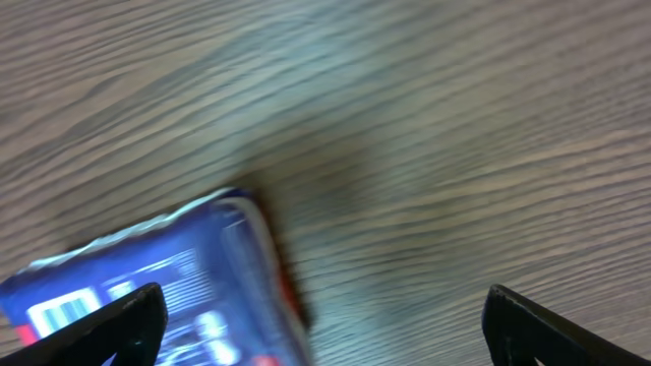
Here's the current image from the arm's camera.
1. The barcode at [62, 310] is on the left or the right of the end effector? Answer in a sentence.
To bring the tool in line with the barcode at [62, 310], nudge it left.
2. How far in front of the tool tip does the barcode at [62, 310] sit along the tool axis, ignoring sideways offset? Answer in a sentence.
Along the tool axis, the barcode at [62, 310] sits beyond the tool tip by 0.042 meters.
3. Up or down in the image to point at the barcode at [62, 310]? Answer in a sentence.
For the fingers to point right at the barcode at [62, 310], the wrist-cam view says move down.
